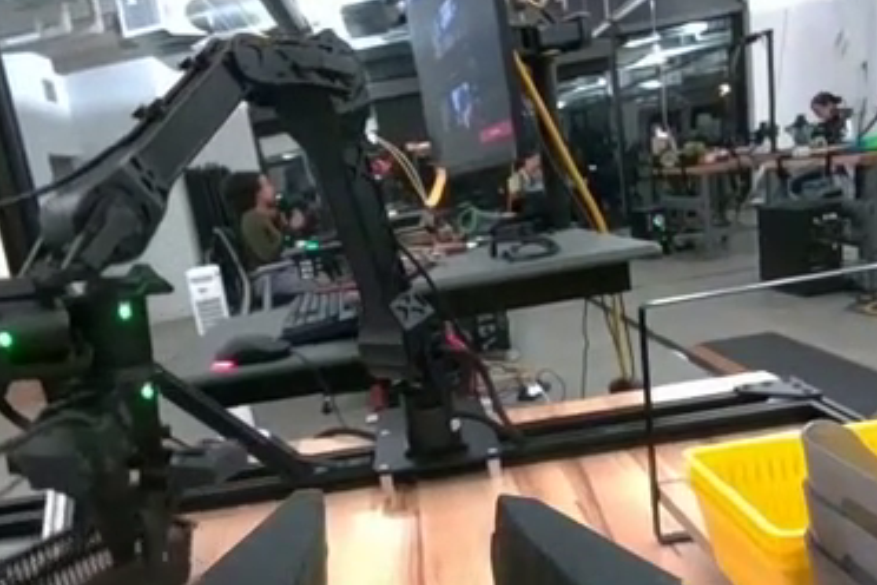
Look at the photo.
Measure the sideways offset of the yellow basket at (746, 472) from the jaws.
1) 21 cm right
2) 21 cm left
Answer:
1
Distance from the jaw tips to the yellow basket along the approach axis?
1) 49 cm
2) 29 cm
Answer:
2
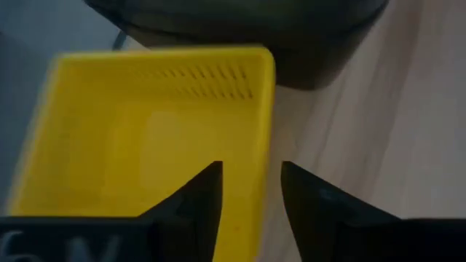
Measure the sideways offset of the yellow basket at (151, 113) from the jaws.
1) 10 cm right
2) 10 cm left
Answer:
2
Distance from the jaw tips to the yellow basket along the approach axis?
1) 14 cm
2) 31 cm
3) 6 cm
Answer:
1
